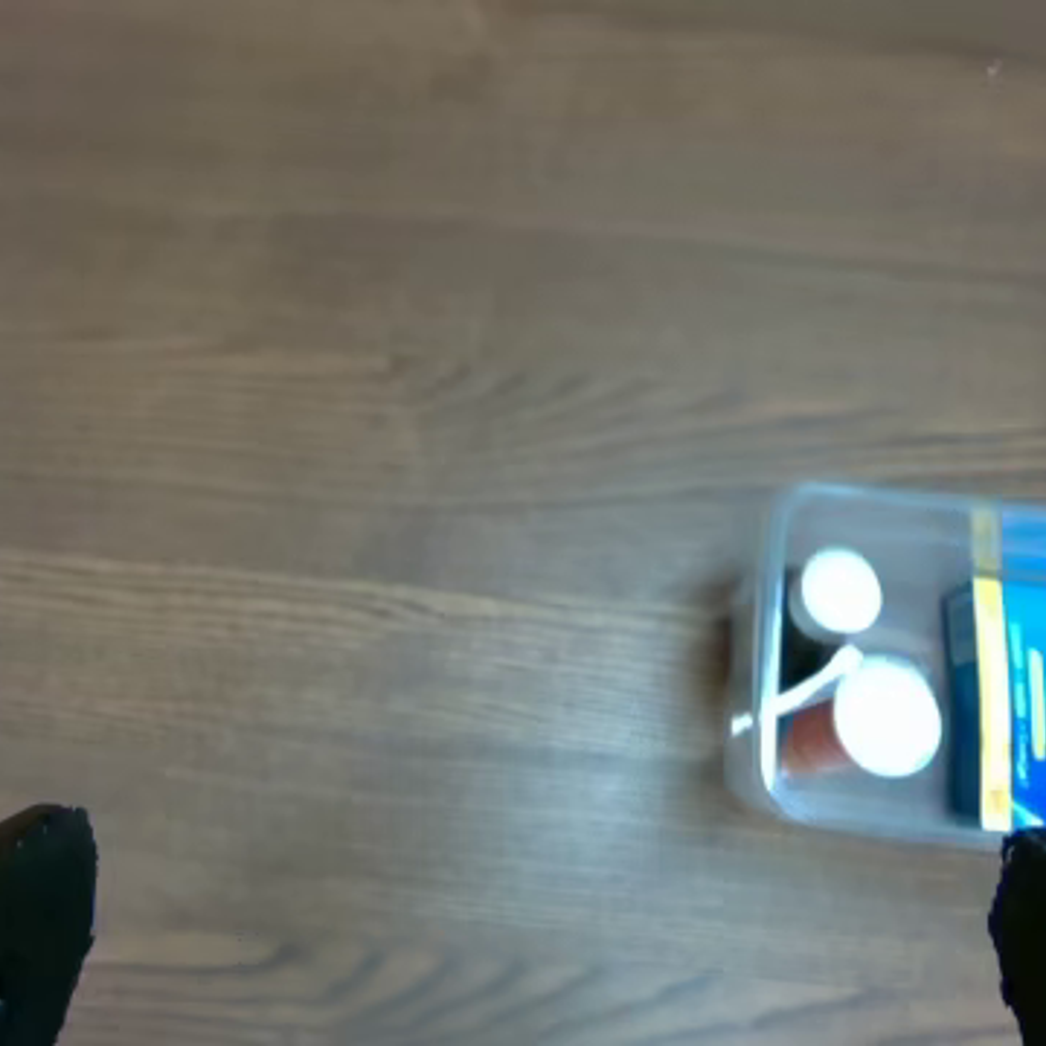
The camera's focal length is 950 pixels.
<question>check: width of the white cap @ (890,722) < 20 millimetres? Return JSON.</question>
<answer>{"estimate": false}</answer>
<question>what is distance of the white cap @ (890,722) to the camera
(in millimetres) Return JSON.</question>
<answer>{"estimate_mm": 307}</answer>
